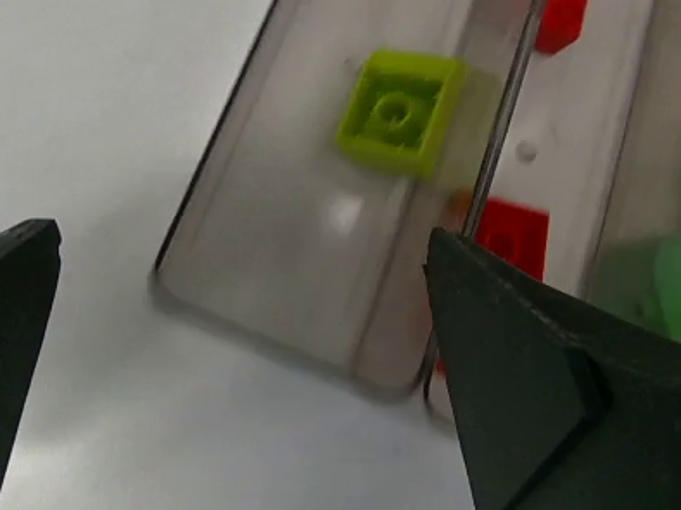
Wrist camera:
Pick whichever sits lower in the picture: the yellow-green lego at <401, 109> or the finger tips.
The finger tips.
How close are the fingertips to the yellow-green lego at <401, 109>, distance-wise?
11.5 centimeters.
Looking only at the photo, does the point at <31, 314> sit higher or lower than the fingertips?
Lower.
